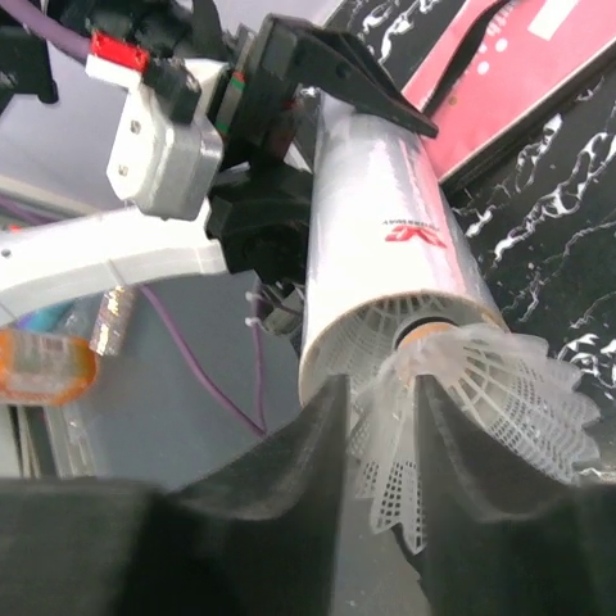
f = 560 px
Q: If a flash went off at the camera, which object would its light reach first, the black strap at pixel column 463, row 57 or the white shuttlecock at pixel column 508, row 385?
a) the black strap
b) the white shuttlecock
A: b)
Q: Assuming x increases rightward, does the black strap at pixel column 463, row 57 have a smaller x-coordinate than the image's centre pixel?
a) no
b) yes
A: a)
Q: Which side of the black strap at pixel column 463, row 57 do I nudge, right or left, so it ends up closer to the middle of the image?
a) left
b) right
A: b)
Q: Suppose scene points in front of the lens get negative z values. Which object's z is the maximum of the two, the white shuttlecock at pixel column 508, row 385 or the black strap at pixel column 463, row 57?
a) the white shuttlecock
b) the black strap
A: a)
